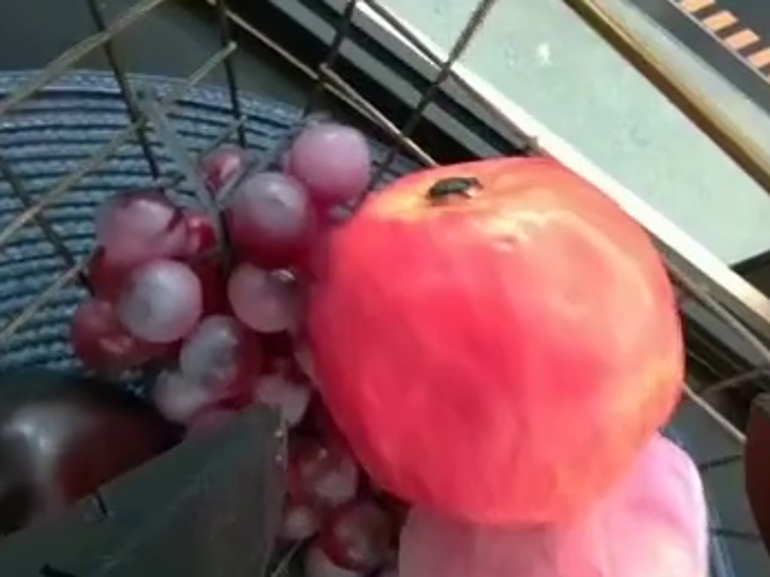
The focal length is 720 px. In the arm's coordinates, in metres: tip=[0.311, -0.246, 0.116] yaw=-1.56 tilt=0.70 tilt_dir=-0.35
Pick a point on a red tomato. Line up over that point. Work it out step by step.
Red tomato: at (495, 340)
Spot straight below the gripper: (499, 447)
Gap right in the picture ≈ -0.004 m
Gap up in the picture ≈ 0.016 m
Picture right, in the arm's axes = (cos(yaw), sin(yaw)) = (cos(-1.56), sin(-1.56)) = (0.011, -1.000)
Picture up, in the arm's axes = (-sin(yaw), cos(yaw)) = (1.000, 0.011)
Move = gap right * picture right + gap up * picture up = -0.004 * (0.011, -1.000) + 0.016 * (1.000, 0.011) = (0.016, 0.004) m
Target = tip + move = (0.311, -0.246) + (0.016, 0.004) = (0.327, -0.242) m
Length of the move = sqrt(0.016^2 + 0.004^2) = 0.016 m
Lined up already (within 0.02 m)? 0.016 < 0.02, so yes
